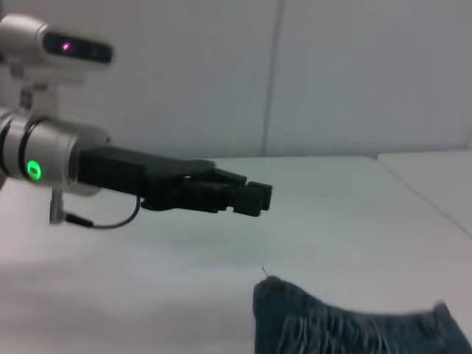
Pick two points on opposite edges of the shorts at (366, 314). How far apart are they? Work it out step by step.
True span ≈ 16.8 cm
Opposite edges: (254, 314), (450, 314)
Apparent span = 450 - 254 = 196 px
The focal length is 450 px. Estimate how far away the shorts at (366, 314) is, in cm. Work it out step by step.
Depth = focal length × true span / apparent span = 450 × 16.8 / 196 = 38.6 cm
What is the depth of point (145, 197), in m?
0.318
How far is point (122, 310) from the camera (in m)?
0.396
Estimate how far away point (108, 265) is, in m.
0.460
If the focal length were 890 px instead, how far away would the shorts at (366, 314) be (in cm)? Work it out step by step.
Depth = focal length × true span / apparent span = 890 × 16.8 / 196 = 76.3 cm
